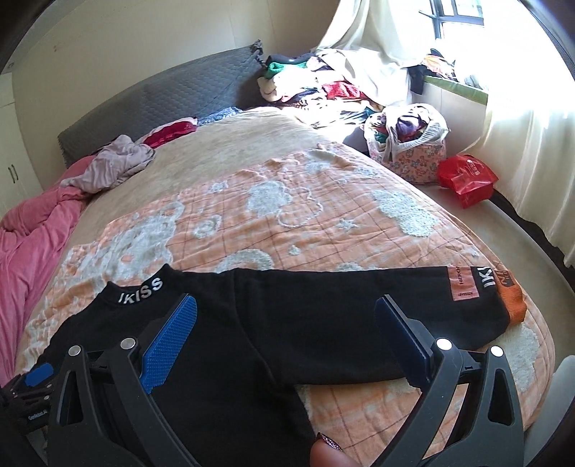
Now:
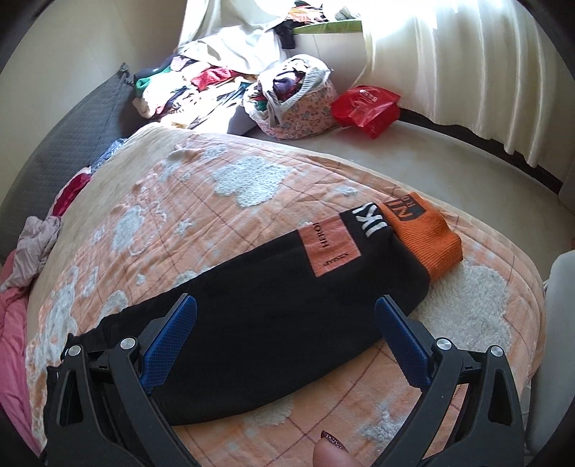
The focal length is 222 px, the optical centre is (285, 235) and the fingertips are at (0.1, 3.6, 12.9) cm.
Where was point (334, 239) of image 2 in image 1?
[466, 281]
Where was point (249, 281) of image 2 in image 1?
[415, 287]
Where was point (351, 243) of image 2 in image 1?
[474, 288]
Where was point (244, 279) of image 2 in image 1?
[411, 285]
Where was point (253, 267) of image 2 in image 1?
[417, 279]
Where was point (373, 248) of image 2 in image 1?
[485, 295]
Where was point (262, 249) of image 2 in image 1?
[423, 270]
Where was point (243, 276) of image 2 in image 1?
[411, 282]
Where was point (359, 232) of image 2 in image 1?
[479, 283]
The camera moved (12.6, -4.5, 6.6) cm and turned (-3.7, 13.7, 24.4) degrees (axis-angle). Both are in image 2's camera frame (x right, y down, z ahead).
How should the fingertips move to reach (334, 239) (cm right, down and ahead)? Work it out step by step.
Match in image 1: (466, 281)
Lens distortion: too large to triangulate
Estimated depth ~ 17.5 cm
Right of the camera = (x - centre x) * depth / focal length = (334 - 285) * 17.5 / 222 = 3.9 cm
Down from the camera = (y - centre y) * depth / focal length = (239 - 235) * 17.5 / 222 = 0.3 cm
Offset = (right, down, depth) - fingertips = (3.9, 0.3, 17.5) - (0.1, 3.6, 12.9) = (3.8, -3.3, 4.6) cm
If I closed now, would that point be between the fingertips? no
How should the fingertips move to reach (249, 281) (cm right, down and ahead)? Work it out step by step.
Match in image 1: (415, 287)
Lens distortion: too large to triangulate
Estimated depth ~ 17.2 cm
Right of the camera = (x - centre x) * depth / focal length = (249 - 285) * 17.2 / 222 = -2.8 cm
Down from the camera = (y - centre y) * depth / focal length = (281 - 235) * 17.2 / 222 = 3.6 cm
Offset = (right, down, depth) - fingertips = (-2.8, 3.6, 17.2) - (0.1, 3.6, 12.9) = (-2.9, 0.0, 4.3) cm
If I closed now, would that point be between the fingertips? no
